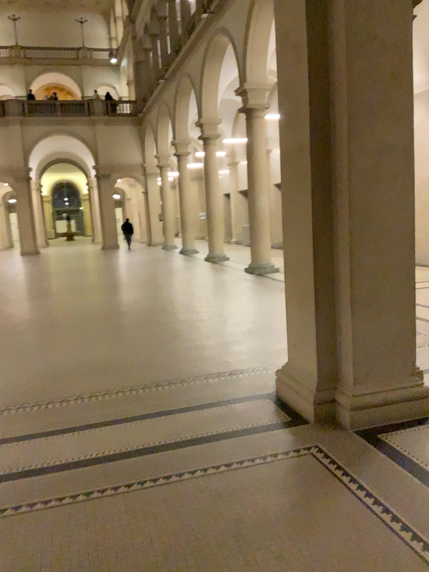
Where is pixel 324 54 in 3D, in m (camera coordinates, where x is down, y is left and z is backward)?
(-1.65, -0.79, -3.53)

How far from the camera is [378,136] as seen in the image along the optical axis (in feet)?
11.5

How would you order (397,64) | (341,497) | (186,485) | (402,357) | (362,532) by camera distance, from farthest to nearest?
(402,357), (397,64), (186,485), (341,497), (362,532)

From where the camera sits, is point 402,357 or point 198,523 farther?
point 402,357

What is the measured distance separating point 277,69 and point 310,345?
2139 mm

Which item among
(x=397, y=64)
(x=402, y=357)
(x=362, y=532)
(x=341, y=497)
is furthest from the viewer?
(x=402, y=357)

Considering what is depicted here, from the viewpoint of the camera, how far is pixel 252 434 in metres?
3.65

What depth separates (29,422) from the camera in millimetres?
4070

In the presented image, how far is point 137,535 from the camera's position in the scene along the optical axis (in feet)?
8.40

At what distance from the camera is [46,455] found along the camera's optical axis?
349cm

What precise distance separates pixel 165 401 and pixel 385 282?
209 cm

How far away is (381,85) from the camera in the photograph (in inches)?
136

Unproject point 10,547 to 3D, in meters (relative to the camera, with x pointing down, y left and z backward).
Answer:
(1.30, 1.01, -2.50)

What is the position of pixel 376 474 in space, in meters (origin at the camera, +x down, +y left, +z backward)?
(1.13, -0.97, -3.01)

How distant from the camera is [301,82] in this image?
145 inches

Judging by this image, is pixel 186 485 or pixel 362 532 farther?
pixel 186 485

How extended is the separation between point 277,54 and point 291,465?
293cm

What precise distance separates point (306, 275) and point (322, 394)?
927mm

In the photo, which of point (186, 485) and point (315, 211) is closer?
point (186, 485)

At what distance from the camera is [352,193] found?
11.6 ft

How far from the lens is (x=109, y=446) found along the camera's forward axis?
359cm

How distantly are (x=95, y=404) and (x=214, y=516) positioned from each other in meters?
2.03

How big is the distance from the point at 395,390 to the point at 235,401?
1.30 meters
